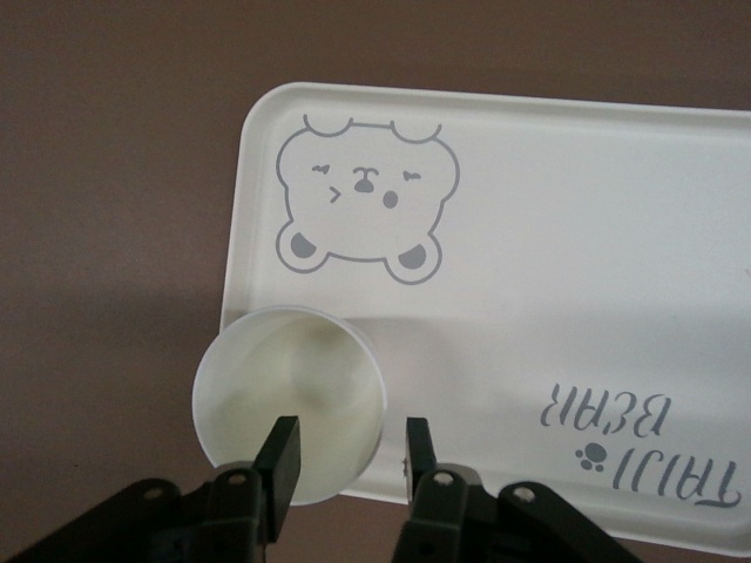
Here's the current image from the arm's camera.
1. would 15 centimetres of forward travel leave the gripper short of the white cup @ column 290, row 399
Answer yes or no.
no
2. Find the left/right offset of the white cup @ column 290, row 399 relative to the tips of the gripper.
Roughly 38 millimetres left.
